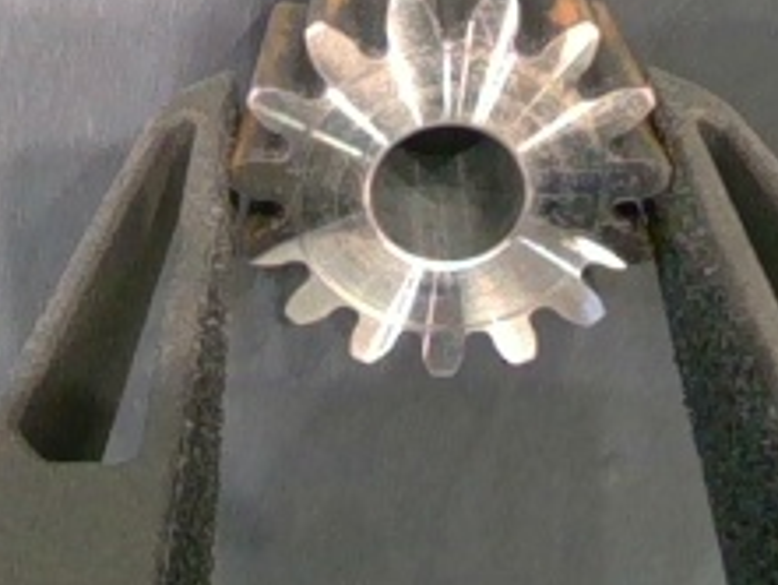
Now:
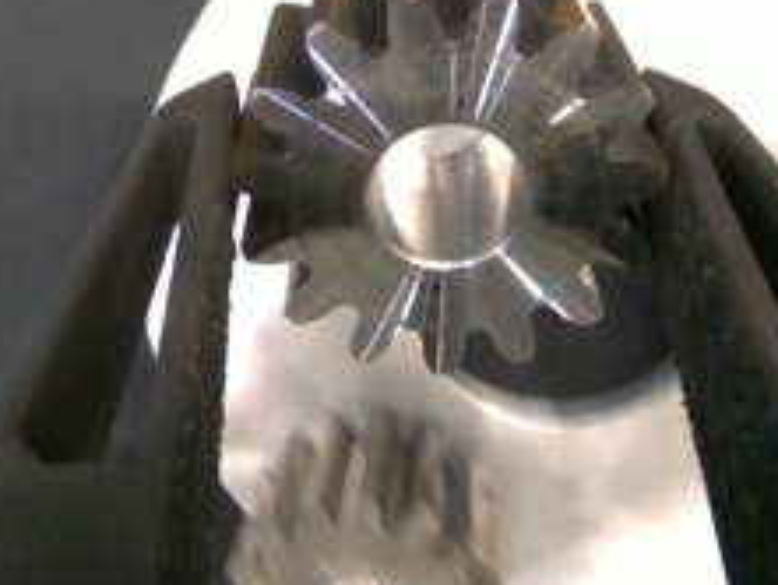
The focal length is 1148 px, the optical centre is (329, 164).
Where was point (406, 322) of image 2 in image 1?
moved
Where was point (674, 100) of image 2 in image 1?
on the gripper
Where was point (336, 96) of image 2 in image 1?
moved
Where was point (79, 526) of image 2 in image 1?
on the gripper
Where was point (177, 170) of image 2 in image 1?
on the gripper
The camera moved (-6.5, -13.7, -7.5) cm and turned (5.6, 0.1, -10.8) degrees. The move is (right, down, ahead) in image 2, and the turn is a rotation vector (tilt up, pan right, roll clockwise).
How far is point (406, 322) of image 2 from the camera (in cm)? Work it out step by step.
In image 1: it moved, so can't triangulate
Estimated depth: about 11.3 cm
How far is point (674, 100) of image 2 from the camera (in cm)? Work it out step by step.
In image 1: it moves with the camera, so can't triangulate
Estimated depth: about 11.2 cm
